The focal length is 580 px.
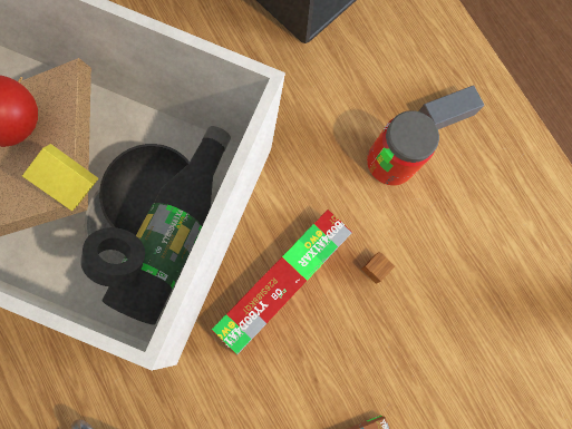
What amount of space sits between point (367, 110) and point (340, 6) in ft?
0.524

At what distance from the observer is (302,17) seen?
29.24 inches

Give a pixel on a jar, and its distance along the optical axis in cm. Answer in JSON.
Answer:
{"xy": [403, 147], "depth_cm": 67.3}

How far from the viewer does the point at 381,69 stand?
0.815 m

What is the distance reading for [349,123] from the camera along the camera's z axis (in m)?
0.791

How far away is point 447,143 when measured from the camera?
0.797 meters

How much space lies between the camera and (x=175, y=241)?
605 mm

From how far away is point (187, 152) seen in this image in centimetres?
75.8

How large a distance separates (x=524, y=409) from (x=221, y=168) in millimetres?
488

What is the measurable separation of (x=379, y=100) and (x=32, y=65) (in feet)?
1.551

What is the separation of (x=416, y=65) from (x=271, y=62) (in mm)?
208

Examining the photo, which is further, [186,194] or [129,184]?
[129,184]

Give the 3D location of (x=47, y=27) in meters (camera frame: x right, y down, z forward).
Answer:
(-0.271, -0.213, 0.650)

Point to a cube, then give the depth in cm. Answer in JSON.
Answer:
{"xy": [378, 267], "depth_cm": 72.1}

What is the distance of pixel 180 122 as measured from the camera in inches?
30.19

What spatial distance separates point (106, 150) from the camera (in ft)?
2.457

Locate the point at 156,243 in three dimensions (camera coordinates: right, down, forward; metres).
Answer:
(-0.134, 0.030, 0.597)
